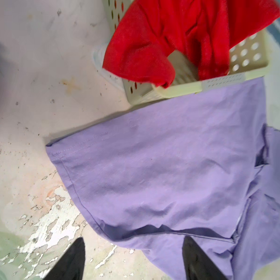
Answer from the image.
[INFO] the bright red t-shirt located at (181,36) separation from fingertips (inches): 10.8
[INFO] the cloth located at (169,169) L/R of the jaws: right
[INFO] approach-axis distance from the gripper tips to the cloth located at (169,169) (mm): 165
